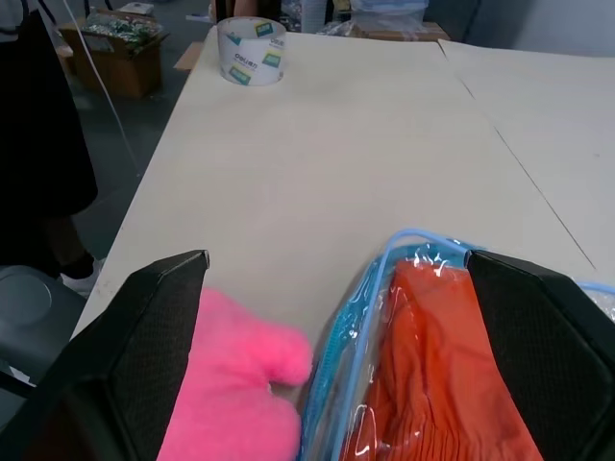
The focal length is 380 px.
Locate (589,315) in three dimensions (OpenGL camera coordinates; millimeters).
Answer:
(49, -15, -65)

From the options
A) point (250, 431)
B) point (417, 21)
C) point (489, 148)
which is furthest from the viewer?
point (417, 21)

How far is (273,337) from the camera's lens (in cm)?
19.2

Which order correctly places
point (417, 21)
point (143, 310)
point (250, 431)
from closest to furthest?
point (143, 310) → point (250, 431) → point (417, 21)

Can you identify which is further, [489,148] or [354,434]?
[489,148]

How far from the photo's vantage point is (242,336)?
0.603 ft

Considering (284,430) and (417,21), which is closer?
(284,430)

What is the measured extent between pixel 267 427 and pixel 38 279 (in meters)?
0.348

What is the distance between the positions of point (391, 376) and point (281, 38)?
0.434 m

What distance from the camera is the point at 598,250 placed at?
0.339 meters

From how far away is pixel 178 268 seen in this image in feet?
0.269

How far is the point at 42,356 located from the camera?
380 mm

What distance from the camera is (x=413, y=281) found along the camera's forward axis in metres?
0.242

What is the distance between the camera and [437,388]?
0.638 ft

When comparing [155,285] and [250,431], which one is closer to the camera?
[155,285]

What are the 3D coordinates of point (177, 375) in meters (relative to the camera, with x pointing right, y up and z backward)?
(-0.026, -0.030, -0.077)

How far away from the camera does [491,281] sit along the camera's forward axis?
0.090m

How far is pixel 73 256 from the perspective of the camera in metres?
0.940

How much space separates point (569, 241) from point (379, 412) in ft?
0.881

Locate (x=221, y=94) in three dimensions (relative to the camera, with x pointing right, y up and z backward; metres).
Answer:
(-0.103, 0.171, -0.482)

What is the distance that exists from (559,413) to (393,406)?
0.139m

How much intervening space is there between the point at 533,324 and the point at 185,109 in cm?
44.4

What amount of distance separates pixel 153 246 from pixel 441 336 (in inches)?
8.63
